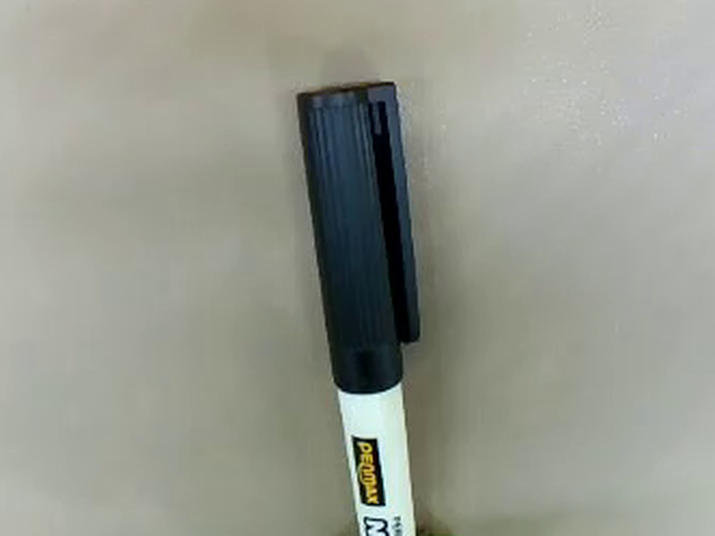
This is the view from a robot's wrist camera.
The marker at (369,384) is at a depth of 5.1 inches.
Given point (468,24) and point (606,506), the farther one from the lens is point (606,506).
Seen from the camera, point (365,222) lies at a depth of 4.7 inches.
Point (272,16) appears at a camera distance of 4.9 inches.
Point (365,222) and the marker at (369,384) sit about 1.1 inches from each other.
